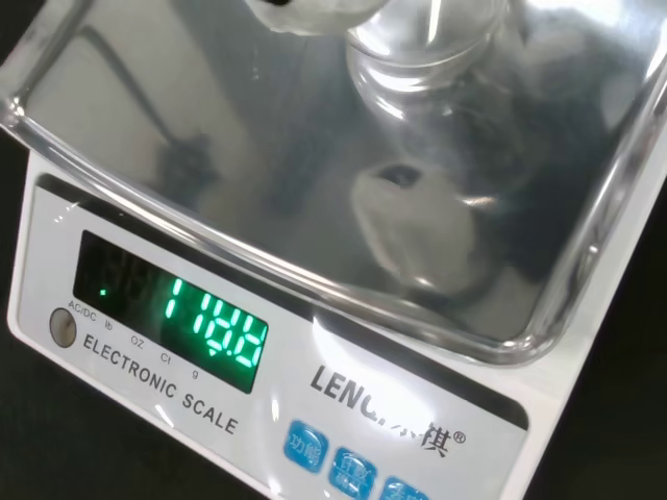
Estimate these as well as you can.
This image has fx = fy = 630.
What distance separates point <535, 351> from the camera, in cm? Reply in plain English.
Point <535, 351> sits 14.0 cm from the camera.
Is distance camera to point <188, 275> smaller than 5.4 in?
No
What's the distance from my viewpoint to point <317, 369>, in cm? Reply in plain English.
In camera coordinates, point <317, 369> has a depth of 18.5 cm.
